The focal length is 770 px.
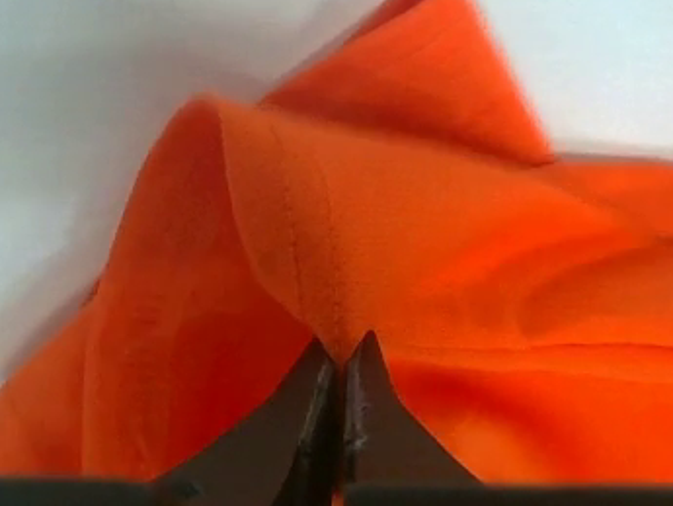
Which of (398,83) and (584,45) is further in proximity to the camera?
(584,45)

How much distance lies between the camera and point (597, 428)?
0.257m

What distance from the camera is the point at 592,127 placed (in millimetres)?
226

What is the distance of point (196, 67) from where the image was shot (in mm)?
174

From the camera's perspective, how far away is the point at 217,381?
7.02 inches

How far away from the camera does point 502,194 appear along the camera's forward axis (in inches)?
7.77

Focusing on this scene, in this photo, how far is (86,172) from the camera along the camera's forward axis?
0.568 feet

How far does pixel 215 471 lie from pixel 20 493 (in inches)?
1.88

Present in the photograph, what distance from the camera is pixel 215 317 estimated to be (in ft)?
0.584

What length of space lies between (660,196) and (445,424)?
0.101m

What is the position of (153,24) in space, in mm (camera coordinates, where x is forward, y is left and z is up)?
(167, 39, 49)

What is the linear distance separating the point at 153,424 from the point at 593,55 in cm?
15.5

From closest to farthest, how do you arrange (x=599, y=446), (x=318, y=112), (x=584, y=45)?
(x=318, y=112) → (x=584, y=45) → (x=599, y=446)

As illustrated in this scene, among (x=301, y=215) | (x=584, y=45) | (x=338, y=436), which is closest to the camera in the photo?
(x=338, y=436)

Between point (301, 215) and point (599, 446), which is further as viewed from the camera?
point (599, 446)

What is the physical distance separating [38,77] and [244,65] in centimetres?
4.4

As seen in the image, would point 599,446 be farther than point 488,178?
Yes

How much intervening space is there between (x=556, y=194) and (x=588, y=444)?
0.096 m

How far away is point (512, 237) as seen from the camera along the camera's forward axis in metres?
0.206

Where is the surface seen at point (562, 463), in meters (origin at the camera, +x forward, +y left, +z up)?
(0.250, -0.075, -0.070)

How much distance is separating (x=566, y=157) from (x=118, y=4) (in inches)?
5.24

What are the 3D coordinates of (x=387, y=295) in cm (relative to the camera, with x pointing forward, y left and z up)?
(18.3, -1.2, -1.0)

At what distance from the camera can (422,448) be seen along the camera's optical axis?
8.8 cm
